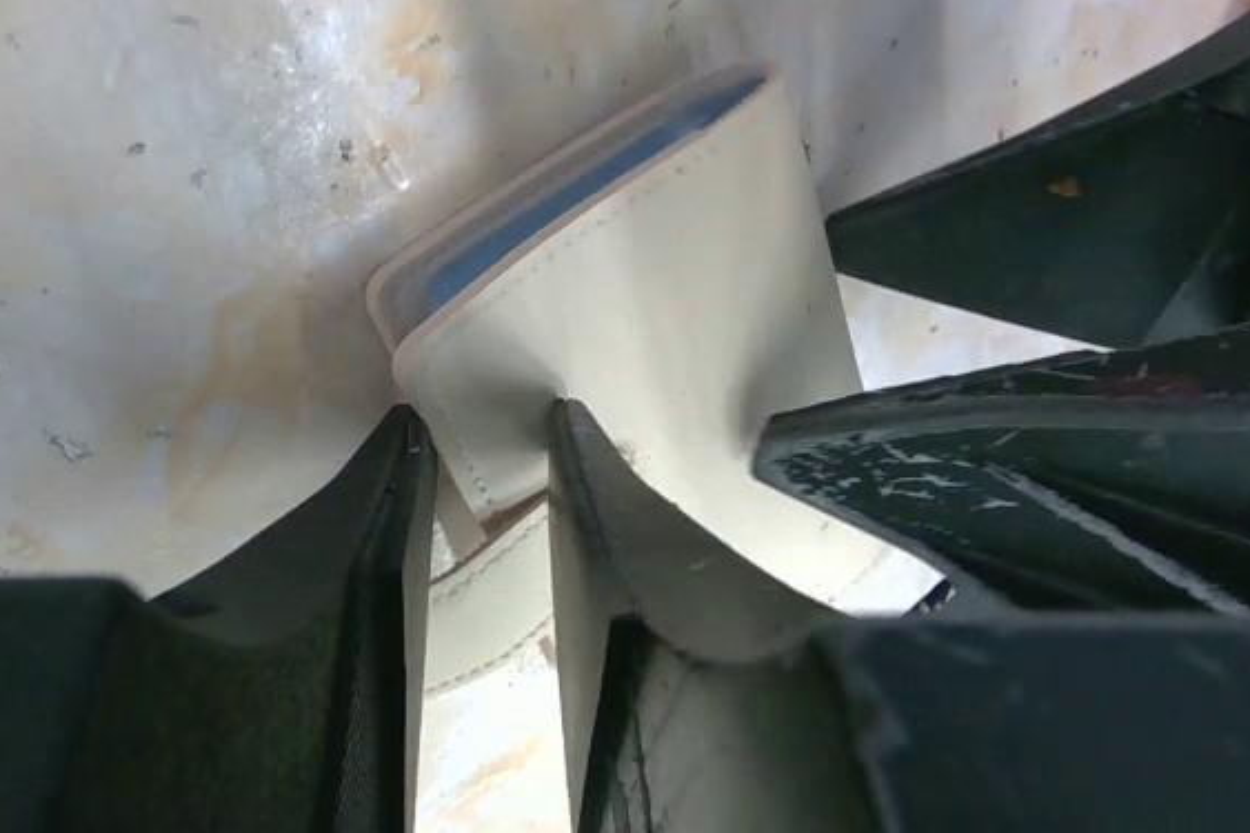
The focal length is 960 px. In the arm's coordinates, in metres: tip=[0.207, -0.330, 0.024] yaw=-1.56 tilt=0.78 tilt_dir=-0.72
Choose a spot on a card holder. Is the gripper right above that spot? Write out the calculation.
Card holder: at (664, 278)
Going straight down, the gripper lands at: (488, 424)
Offset right in the image ≈ 0.025 m
Offset up in the image ≈ 0.022 m
Image right, in the arm's axes = (cos(yaw), sin(yaw)) = (cos(-1.56), sin(-1.56)) = (0.011, -1.000)
Image up, in the arm's axes = (-sin(yaw), cos(yaw)) = (1.000, 0.011)
Move = offset right * image right + offset up * image up = 0.025 * (0.011, -1.000) + 0.022 * (1.000, 0.011) = (0.022, -0.025) m
New position = tip + move = (0.207, -0.330) + (0.022, -0.025) = (0.229, -0.355) m
Distance to move = sqrt(0.022^2 + (-0.025)^2) = 0.033 m
Lined up (within 0.02 m)? 0.033 >= 0.02, so no
